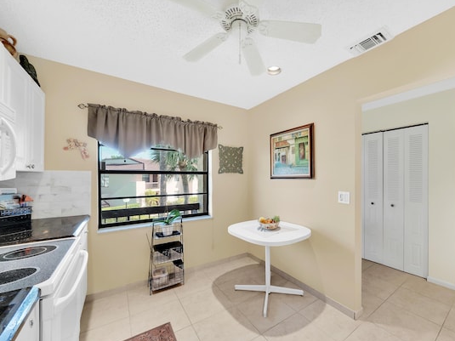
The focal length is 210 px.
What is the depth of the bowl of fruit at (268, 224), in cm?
243.2
